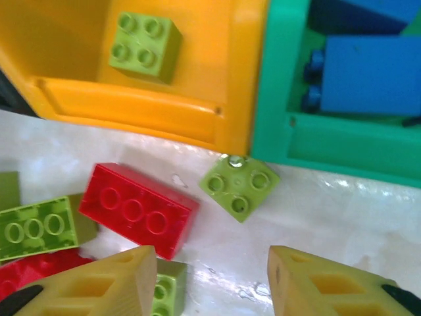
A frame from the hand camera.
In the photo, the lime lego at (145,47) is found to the left of the gripper.
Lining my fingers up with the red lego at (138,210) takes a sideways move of 42 millimeters left.
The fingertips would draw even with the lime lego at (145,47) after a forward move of 85 millimeters.
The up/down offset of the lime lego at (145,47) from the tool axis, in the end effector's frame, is 67 millimeters up.
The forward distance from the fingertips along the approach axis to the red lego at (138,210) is 52 millimeters.
